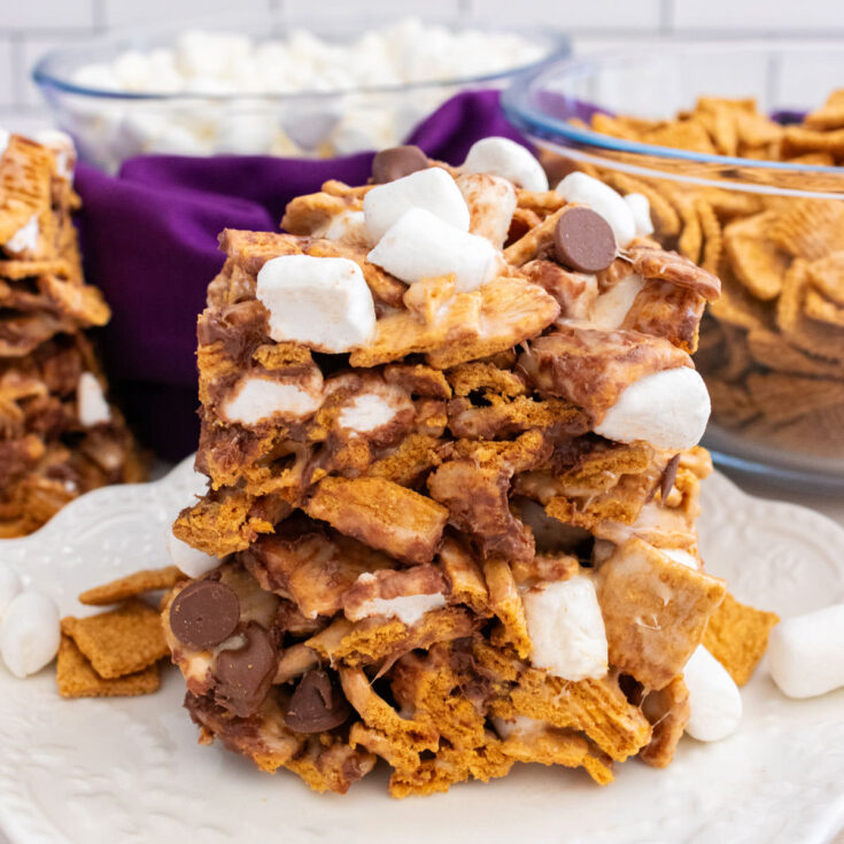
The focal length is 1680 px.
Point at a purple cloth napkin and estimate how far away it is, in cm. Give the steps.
Position in the image: (186, 256)
Edge pixels: (103, 332), (493, 91)
Apparent size = √((493 - 103)² + (332 - 91)²) = 458 px
Physical size ≈ 12.2 cm
Distance from the camera = focal length × physical size / apparent size = 1680 × 12.2 / 458 = 44.8 cm
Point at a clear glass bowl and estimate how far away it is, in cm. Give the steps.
Position in the image: (254, 95)
Edge pixels: (52, 109), (566, 54)
Apparent size = √((566 - 52)² + (109 - 54)²) = 517 px
Physical size ≈ 15.0 cm
Distance from the camera = focal length × physical size / apparent size = 1680 × 15.0 / 517 = 48.7 cm
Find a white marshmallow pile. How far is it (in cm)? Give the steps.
Position in the image: (281, 77)
Edge pixels: (68, 118), (547, 49)
Apparent size = √((547 - 68)² + (118 - 49)²) = 484 px
Physical size ≈ 14.9 cm
Distance from the camera = focal length × physical size / apparent size = 1680 × 14.9 / 484 = 51.7 cm
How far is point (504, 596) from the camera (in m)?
0.328
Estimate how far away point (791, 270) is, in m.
0.417
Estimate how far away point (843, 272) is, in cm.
41.0
